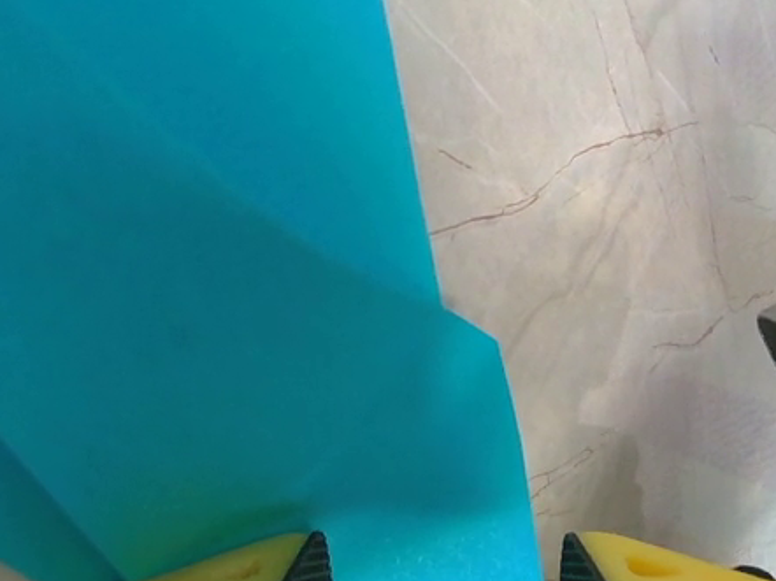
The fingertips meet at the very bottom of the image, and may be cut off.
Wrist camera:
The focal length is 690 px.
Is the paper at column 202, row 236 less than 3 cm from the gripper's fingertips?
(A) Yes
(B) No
B
